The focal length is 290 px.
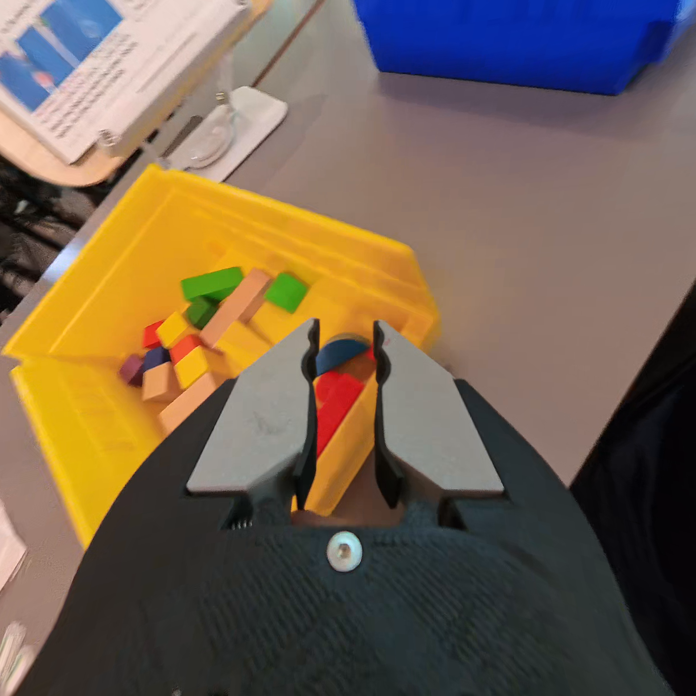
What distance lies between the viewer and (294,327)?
10.77 inches

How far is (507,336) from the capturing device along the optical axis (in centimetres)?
20.7

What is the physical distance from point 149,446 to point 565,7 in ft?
1.50

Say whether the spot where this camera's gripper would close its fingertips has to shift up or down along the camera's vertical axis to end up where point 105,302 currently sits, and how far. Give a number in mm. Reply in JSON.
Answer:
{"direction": "up", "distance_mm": 30}

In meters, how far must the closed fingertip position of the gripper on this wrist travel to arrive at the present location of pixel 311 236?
0.07

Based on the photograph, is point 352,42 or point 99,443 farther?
point 352,42

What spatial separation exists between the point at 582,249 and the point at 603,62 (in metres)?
0.15

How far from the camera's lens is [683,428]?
23.5 cm

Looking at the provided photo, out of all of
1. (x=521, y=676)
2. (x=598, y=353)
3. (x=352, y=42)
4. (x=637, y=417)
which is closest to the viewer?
(x=521, y=676)

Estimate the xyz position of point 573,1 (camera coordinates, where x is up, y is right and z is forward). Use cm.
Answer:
(24.4, 15.8, 20.5)

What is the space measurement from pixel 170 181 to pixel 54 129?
12.8 cm

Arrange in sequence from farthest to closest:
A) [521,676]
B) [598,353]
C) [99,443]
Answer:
[99,443], [598,353], [521,676]

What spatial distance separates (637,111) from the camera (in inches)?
8.93

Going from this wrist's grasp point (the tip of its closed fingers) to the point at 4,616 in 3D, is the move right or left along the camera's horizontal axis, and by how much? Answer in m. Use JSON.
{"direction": "left", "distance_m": 0.337}

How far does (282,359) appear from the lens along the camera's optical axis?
10.3 centimetres

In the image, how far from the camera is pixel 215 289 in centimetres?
30.7

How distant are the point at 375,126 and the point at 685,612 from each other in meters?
0.50

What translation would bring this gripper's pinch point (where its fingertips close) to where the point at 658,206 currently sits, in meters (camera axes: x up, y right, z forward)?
(0.083, 0.212, 0.047)

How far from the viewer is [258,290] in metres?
0.28

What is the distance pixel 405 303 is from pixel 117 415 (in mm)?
263

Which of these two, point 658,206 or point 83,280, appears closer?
point 658,206

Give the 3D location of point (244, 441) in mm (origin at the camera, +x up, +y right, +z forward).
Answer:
(-23, -26, 73)

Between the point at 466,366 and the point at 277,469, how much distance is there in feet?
0.58

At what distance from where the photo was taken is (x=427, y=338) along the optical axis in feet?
0.59

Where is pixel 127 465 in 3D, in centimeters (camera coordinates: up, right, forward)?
(-8.6, -16.0, 21.2)

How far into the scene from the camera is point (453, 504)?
0.201 feet

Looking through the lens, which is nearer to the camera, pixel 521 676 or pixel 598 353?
pixel 521 676
